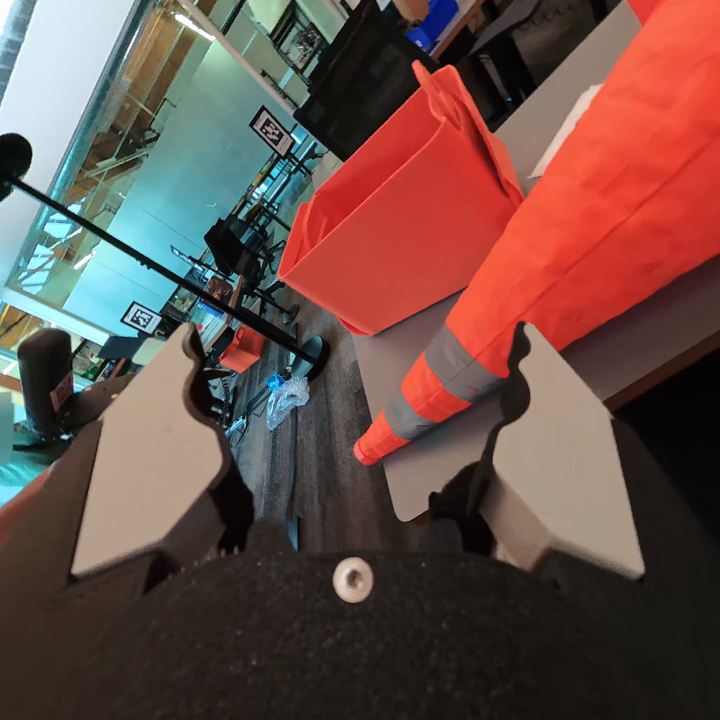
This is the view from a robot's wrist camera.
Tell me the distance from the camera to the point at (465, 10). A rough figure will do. 150 cm.
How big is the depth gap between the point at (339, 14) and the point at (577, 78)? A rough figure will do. 235 cm.
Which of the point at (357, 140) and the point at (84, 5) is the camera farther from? The point at (84, 5).
